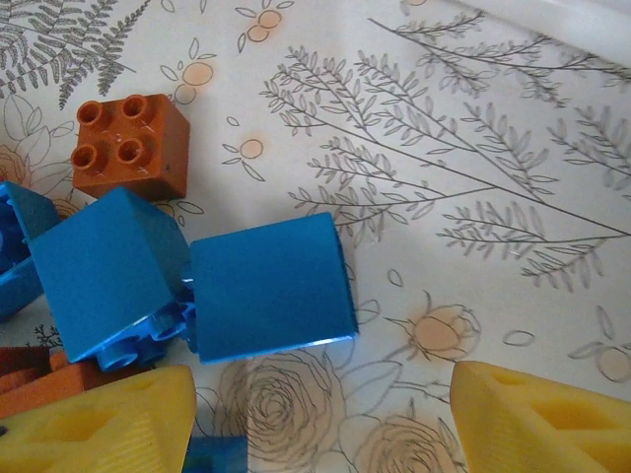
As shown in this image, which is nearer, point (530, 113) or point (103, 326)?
point (103, 326)

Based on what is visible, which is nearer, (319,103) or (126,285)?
(126,285)

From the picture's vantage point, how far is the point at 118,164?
0.410ft

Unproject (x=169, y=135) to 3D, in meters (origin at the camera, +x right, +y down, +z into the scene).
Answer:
(-0.051, -0.034, 0.131)

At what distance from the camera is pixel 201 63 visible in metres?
0.156

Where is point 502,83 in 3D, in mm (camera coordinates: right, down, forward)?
(65, -54, 135)

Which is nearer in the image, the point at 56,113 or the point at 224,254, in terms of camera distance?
the point at 224,254

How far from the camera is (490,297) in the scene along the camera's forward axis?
0.383ft

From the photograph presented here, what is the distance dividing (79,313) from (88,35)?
0.135 meters

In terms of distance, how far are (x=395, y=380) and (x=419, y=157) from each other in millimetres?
73

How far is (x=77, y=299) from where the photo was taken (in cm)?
10.2

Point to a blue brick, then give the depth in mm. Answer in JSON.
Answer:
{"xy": [271, 286], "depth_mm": 95}

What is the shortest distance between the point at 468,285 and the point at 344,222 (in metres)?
0.044

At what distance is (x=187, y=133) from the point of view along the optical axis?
0.146 meters

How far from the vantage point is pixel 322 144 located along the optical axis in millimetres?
138

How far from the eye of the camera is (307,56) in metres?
0.149

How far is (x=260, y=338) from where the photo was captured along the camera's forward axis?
0.302 ft
